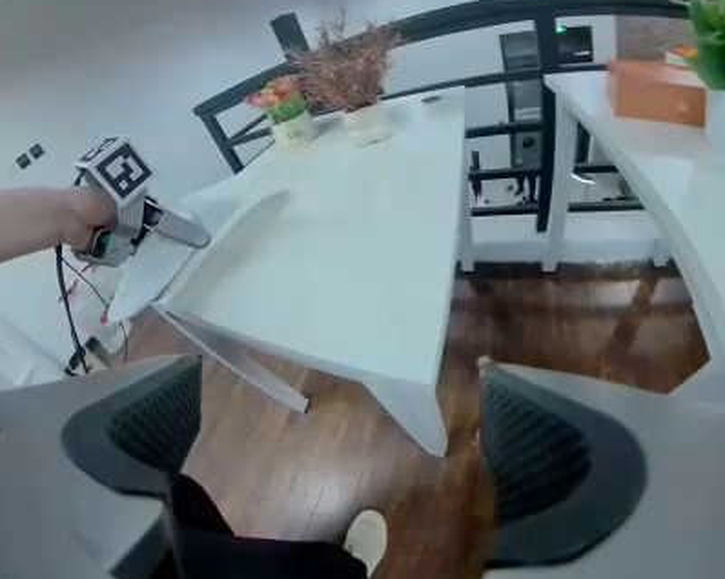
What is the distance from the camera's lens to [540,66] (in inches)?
23.07

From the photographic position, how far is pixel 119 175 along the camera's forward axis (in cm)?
23.4

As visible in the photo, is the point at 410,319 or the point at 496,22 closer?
the point at 410,319

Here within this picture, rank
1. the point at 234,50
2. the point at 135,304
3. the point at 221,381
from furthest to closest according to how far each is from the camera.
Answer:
the point at 234,50
the point at 221,381
the point at 135,304

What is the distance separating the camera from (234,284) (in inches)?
14.12

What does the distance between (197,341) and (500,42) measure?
20.829ft

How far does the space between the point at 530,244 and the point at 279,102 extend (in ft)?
3.588

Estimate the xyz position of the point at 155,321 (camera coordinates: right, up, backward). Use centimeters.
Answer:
(-147.4, -28.9, -170.7)

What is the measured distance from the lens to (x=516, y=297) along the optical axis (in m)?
1.065

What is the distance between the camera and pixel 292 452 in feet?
3.127

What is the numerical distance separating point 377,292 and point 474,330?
88.9cm

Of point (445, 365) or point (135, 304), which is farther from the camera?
point (445, 365)

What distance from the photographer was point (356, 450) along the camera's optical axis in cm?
90.6

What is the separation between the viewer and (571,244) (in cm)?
98.9

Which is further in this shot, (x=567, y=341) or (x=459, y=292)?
(x=459, y=292)

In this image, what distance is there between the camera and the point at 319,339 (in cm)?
26.2

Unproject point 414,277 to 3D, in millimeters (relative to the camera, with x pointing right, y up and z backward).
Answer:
(52, 11, -274)

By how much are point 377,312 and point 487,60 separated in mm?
5995

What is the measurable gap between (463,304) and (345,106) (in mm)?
907

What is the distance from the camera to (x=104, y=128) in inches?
56.98

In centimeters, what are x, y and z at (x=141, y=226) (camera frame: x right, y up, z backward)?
(-27.8, 6.8, -27.8)

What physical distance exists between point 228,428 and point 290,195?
3.499 feet

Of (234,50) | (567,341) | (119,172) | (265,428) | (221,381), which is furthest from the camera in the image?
(234,50)
